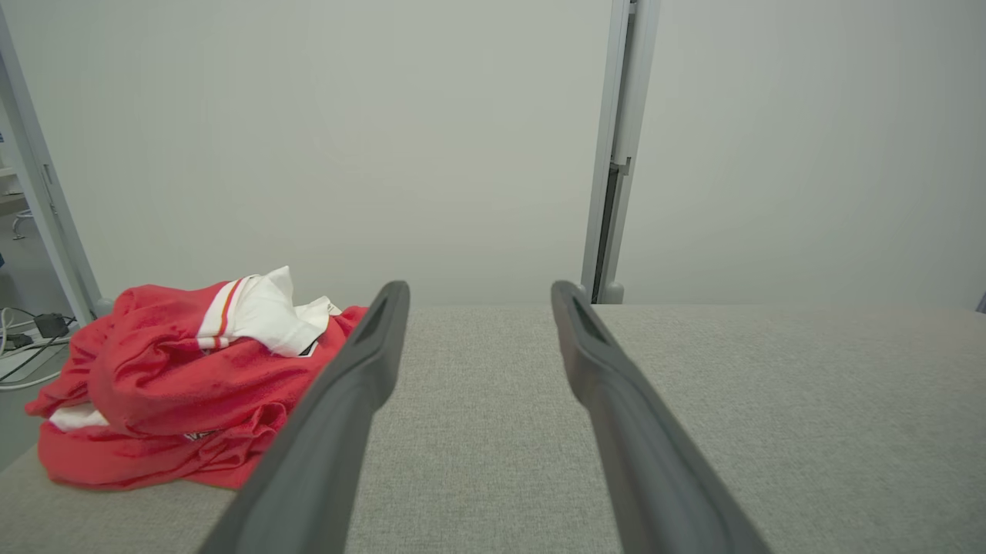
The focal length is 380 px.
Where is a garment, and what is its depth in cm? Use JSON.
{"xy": [179, 375], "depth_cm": 21.6}
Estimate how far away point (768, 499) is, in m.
0.23
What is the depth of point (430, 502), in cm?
23.3
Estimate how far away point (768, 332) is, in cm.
42.6
